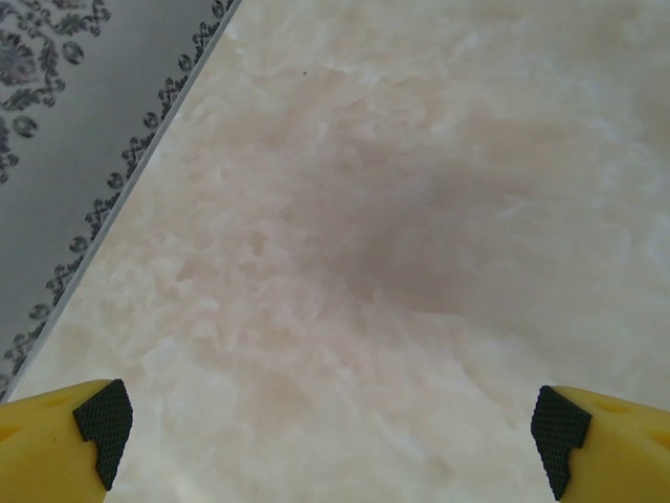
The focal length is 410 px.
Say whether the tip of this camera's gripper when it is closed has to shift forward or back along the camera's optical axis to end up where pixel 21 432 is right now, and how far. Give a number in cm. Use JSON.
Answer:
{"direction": "back", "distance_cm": 2.5}

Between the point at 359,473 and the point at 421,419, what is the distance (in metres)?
0.038

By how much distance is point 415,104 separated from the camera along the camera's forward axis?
234mm

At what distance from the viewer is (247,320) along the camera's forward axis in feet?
0.753

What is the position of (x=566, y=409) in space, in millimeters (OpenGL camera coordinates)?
(48, -31, -82)

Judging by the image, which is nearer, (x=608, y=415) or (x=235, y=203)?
(x=608, y=415)

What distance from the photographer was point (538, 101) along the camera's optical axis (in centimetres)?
21.2

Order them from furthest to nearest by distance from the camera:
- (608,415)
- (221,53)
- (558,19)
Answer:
(221,53) > (558,19) > (608,415)

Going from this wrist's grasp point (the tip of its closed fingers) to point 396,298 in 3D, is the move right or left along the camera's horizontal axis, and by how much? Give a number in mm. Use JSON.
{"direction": "right", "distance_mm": 33}

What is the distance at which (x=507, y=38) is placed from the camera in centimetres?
22.8

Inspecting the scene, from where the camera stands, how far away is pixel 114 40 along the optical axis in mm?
285

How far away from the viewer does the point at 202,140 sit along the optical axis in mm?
276

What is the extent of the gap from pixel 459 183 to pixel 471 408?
0.358ft

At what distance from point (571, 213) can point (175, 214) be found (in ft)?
0.739

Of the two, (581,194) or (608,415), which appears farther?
(581,194)

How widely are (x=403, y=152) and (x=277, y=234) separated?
84 millimetres

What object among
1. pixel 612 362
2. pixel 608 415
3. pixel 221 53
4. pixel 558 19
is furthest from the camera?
pixel 221 53

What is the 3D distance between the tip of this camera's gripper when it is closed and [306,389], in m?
0.120

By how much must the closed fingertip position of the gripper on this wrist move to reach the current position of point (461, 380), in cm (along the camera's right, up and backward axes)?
(6.0, -2.3, -9.4)

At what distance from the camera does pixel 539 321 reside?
0.600 ft

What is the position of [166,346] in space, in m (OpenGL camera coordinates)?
(-0.094, -0.053, -0.240)

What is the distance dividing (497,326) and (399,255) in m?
0.058

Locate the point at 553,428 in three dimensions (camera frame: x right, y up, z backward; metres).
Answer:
(0.048, -0.037, -0.087)

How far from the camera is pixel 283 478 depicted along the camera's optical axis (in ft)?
0.652

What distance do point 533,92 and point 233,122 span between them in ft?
0.592

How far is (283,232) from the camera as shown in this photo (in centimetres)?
23.8
